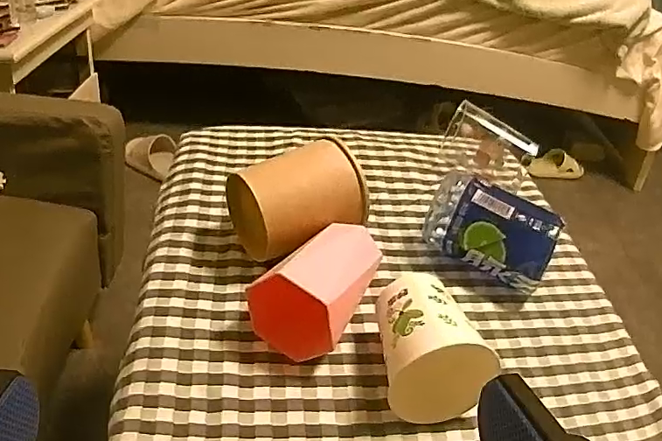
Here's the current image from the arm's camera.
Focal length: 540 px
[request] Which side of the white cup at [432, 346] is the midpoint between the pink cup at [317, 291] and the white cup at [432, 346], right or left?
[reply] Left
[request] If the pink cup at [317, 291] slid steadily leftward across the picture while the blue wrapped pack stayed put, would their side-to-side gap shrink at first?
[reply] No
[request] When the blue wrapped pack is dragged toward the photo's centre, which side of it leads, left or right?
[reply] Left
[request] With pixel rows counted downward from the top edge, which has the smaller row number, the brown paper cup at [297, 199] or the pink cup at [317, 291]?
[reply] The brown paper cup
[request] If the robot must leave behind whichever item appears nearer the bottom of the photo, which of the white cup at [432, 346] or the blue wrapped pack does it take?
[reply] The blue wrapped pack
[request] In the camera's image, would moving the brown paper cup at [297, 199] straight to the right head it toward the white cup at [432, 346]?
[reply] Yes
